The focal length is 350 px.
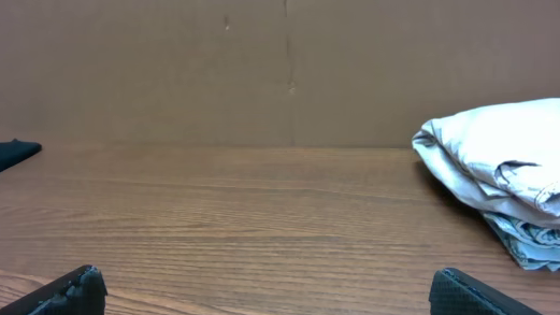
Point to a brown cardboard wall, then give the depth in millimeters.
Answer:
(281,53), 575 millimeters

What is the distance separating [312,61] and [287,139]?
15.1 cm

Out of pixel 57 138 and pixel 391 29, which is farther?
pixel 57 138

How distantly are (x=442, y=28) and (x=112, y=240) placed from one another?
540 millimetres

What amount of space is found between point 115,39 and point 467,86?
1.974 feet

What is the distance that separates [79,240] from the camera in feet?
1.42

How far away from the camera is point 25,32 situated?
0.65 metres

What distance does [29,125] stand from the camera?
30.24 inches

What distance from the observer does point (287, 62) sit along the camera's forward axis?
58.1 cm

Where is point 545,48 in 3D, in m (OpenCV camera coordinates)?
(0.376, -0.154, 0.504)

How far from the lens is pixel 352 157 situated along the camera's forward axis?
59.7 cm

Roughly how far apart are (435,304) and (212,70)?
1.893 ft

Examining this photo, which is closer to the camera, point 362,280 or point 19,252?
point 362,280

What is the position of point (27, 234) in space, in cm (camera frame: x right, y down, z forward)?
(-33.7, 10.3, 44.8)

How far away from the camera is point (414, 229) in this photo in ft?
1.36

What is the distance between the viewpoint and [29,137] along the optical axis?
2.584 feet

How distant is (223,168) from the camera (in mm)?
592
